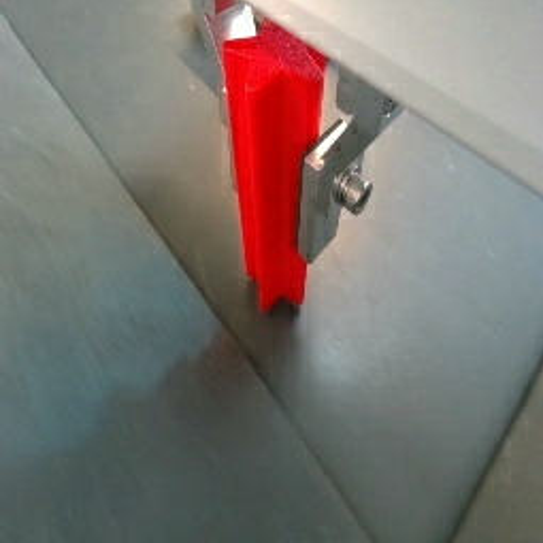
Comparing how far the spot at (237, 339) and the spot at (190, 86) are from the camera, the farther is the spot at (190, 86).
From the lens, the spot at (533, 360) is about 174 millimetres away.
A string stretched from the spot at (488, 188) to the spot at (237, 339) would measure 180 millimetres.
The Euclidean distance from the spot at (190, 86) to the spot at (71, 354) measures 199 millimetres.
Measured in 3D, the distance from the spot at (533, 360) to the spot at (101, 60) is 339 millimetres.
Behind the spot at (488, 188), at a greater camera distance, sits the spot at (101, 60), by 52 millimetres.
